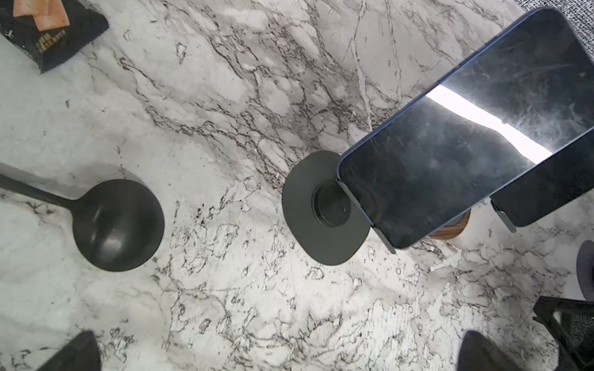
Could you check if the spot at pixel (431, 217) is closer to the camera than 97 mm?
(a) No
(b) Yes
Answer:
(a) No
Is the spot at pixel (403, 83) at less than 200 mm from the camera?
(a) Yes
(b) No
Answer:
(b) No
Given the spot at pixel (186, 15) and the spot at pixel (96, 297), return the one closer to the camera.
(a) the spot at pixel (96, 297)
(b) the spot at pixel (186, 15)
Answer:
(a) the spot at pixel (96, 297)
